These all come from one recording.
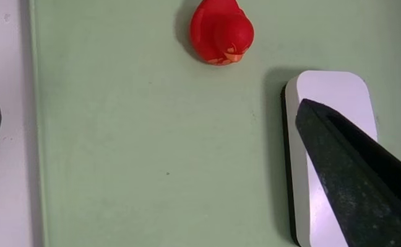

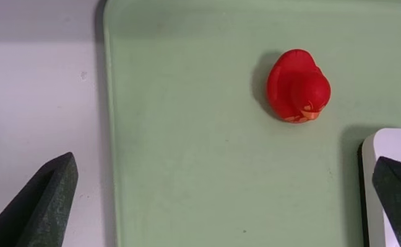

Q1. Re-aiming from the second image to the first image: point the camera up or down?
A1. Down.

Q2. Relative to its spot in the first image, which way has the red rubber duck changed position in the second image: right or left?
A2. Right.

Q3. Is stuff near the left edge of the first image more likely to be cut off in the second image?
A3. No.

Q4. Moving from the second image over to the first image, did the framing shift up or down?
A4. Down.

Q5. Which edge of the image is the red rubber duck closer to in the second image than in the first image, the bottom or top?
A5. Bottom.

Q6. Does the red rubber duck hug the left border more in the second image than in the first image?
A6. No.

